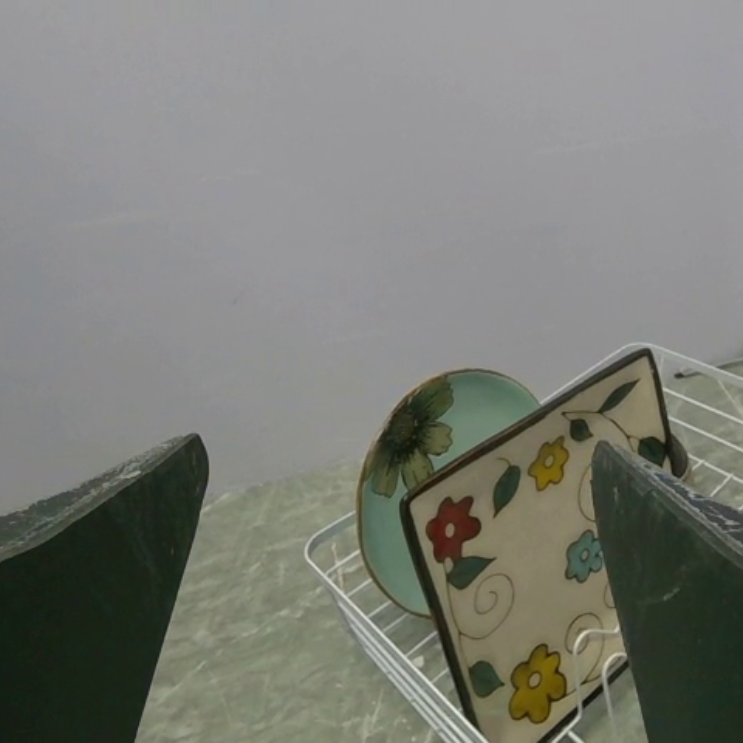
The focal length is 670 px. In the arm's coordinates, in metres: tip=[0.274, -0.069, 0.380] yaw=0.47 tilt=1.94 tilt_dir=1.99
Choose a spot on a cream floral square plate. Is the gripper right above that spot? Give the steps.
Cream floral square plate: pixel (500, 527)
Spot straight below the gripper: below the image
Offset right in the image: about 0.032 m
Offset up in the image: about 0.182 m
Image right, in the arm's axes = (cos(yaw), sin(yaw)) = (cos(0.47), sin(0.47)) = (0.892, 0.453)
Image up, in the arm's axes = (-sin(yaw), cos(yaw)) = (-0.453, 0.892)
Move = offset right * image right + offset up * image up = 0.032 * (0.892, 0.453) + 0.182 * (-0.453, 0.892) = (-0.054, 0.177) m
Goal = tip + move = (0.274, -0.069) + (-0.054, 0.177) = (0.220, 0.108) m
Length of the move = sqrt((-0.054)^2 + 0.177^2) = 0.185 m
Lined up (within 0.02 m)? 0.185 >= 0.02, so no
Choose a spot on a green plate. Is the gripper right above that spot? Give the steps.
Green plate: pixel (472, 401)
Spot straight below the gripper: below the image
Offset right in the image: about 0.024 m
Offset up in the image: about 0.333 m
Image right, in the arm's axes = (cos(yaw), sin(yaw)) = (cos(0.47), sin(0.47)) = (0.892, 0.453)
Image up, in the arm's axes = (-sin(yaw), cos(yaw)) = (-0.453, 0.892)
Move = offset right * image right + offset up * image up = 0.024 * (0.892, 0.453) + 0.333 * (-0.453, 0.892) = (-0.129, 0.308) m
Goal = tip + move = (0.274, -0.069) + (-0.129, 0.308) = (0.145, 0.239) m
Length of the move = sqrt((-0.129)^2 + 0.308^2) = 0.334 m
Lined up (within 0.02 m)? 0.334 >= 0.02, so no
